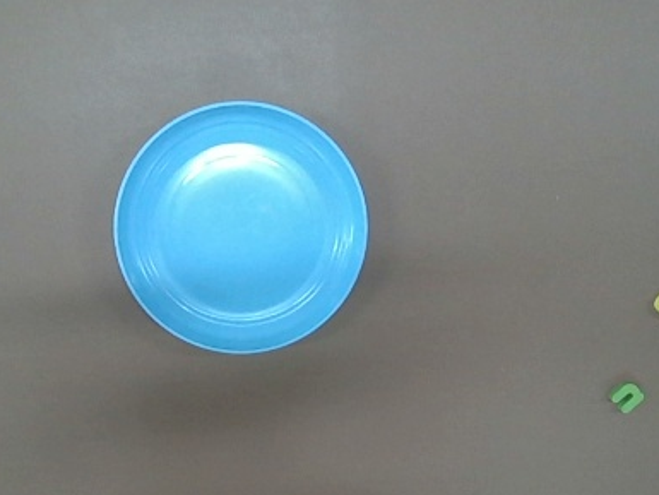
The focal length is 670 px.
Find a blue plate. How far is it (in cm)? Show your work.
Location: (242, 226)
Edge pixels: (115, 226), (367, 226)
Span in the image = 367 - 115 = 252 px
Real span ~ 19.7 cm
Distance from the camera = focal length * real span / span in the image = 670 * 19.7 / 252 = 52.4 cm
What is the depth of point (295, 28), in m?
0.513
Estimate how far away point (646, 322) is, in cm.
58.1
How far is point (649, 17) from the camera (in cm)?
52.7
